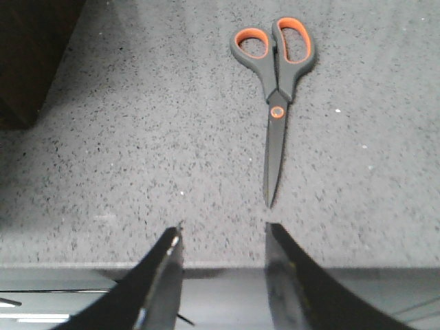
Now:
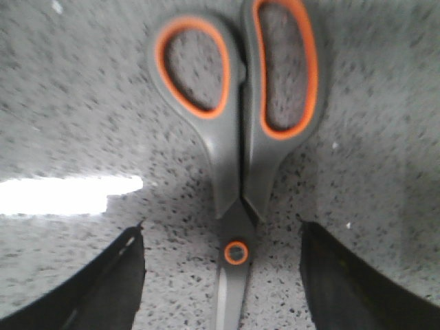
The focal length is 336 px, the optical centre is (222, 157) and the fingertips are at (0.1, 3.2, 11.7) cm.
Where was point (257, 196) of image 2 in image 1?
[286, 85]
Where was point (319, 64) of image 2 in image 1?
[310, 39]
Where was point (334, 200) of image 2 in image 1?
[331, 96]
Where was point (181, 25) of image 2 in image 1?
[246, 32]
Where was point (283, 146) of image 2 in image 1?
[297, 66]
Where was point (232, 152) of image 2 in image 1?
[271, 70]
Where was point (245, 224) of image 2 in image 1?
[281, 99]
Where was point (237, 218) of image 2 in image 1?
[276, 97]
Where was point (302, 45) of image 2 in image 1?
[302, 37]
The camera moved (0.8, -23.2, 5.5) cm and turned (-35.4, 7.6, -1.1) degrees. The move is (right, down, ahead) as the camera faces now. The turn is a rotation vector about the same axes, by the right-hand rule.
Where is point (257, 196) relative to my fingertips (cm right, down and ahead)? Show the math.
In image 1: (286, 85)
Lens distortion: small
With the camera's turn undone = (286, 85) rotated by (35.4, -7.6, 1.1) degrees = (261, -202)
Disparity in y = -202 - 196 = -398 px
Pixels from centre = -202 - 157 = -359 px
Depth = (focal length * move down - pixels from centre * move ahead) / disparity = (336 * (-23.2) - (-359) * 5.5) / (-398) = (-7795.2 - (-1974.5)) / (-398) = -5820.7 / (-398) = 14.6 cm
Right of the camera = (x - centre x) * depth / focal length = (257 - 222) * 14.6 / 336 = 1.5 cm
Down from the camera = (y - centre y) * depth / focal length = (196 - 157) * 14.6 / 336 = 1.7 cm
Offset = (right, down, depth) - fingertips = (1.5, 1.7, 14.6) - (0.1, 3.2, 11.7) = (1.4, -1.5, 2.9) cm
Would closing now pinch that exact spot? no
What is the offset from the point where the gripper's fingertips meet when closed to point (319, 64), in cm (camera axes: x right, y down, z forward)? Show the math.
In image 1: (310, 39)
Lens distortion: small
With the camera's turn undone = (310, 39) rotated by (35.4, -7.6, 1.1) degrees = (307, -301)
Disparity in y = -301 - 64 = -365 px
Pixels from centre = -301 - 157 = -458 px
Depth = (focal length * move down - pixels from centre * move ahead) / disparity = (336 * (-23.2) - (-458) * 5.5) / (-365) = (-7795.2 - (-2519)) / (-365) = -5276.2 / (-365) = 14.5 cm
Right of the camera = (x - centre x) * depth / focal length = (319 - 222) * 14.5 / 336 = 4.2 cm
Down from the camera = (y - centre y) * depth / focal length = (64 - 157) * 14.5 / 336 = -4.0 cm
Offset = (right, down, depth) - fingertips = (4.2, -4.0, 14.5) - (0.1, 3.2, 11.7) = (4.1, -7.2, 2.8) cm
Would closing now pinch that exact spot? no
